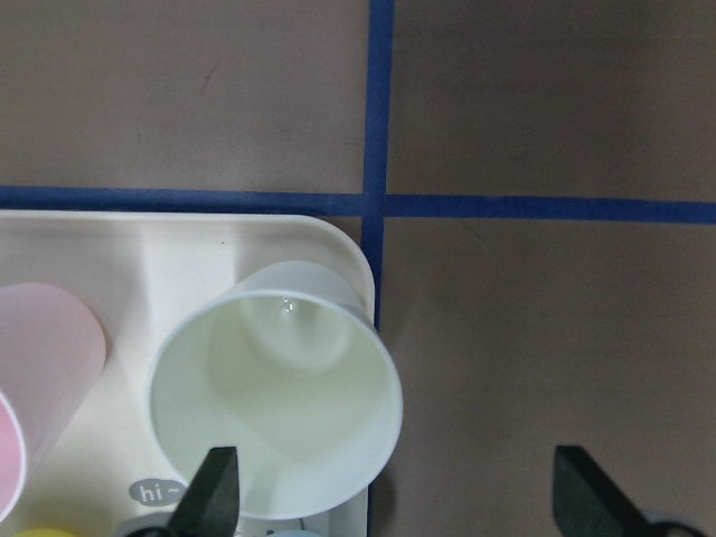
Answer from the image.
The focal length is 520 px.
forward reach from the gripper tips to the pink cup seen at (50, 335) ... 34 millimetres
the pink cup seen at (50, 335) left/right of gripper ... Left
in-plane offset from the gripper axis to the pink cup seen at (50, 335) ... Left 128 millimetres, up 30 millimetres
